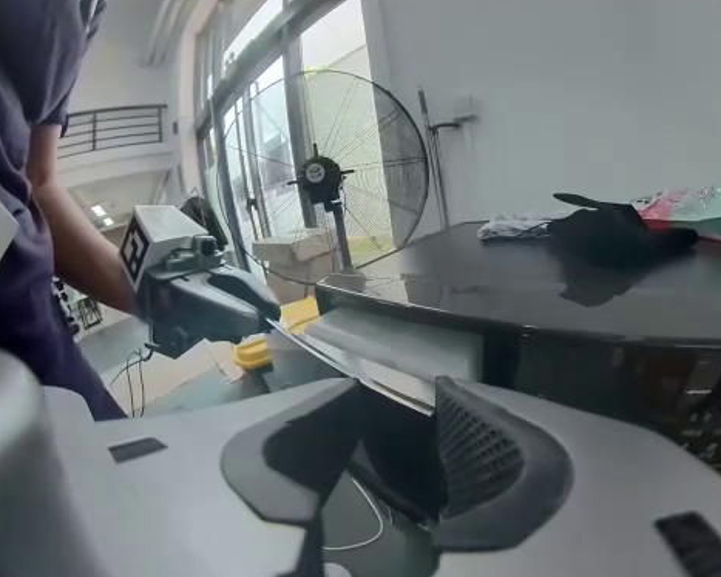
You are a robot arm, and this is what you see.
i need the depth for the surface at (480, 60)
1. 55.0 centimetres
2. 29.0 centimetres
1
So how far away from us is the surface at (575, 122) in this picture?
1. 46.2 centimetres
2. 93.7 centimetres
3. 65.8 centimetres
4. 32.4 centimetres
1
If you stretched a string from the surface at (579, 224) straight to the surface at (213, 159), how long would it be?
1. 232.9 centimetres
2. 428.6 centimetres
2
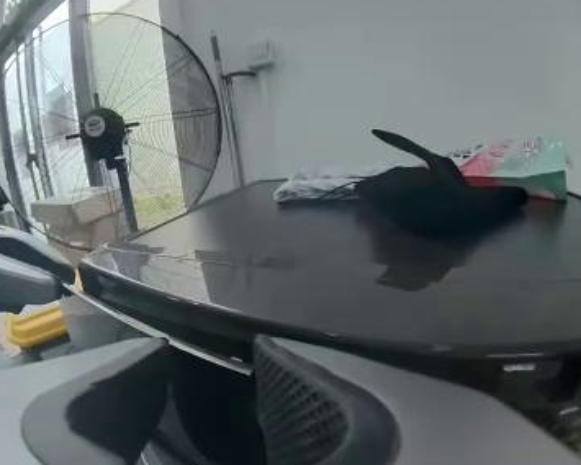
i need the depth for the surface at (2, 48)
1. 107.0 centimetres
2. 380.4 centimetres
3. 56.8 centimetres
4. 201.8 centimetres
1
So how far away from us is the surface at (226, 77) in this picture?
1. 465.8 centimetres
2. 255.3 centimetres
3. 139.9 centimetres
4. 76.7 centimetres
4
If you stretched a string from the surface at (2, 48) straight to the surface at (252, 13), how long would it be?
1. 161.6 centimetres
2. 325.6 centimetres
2
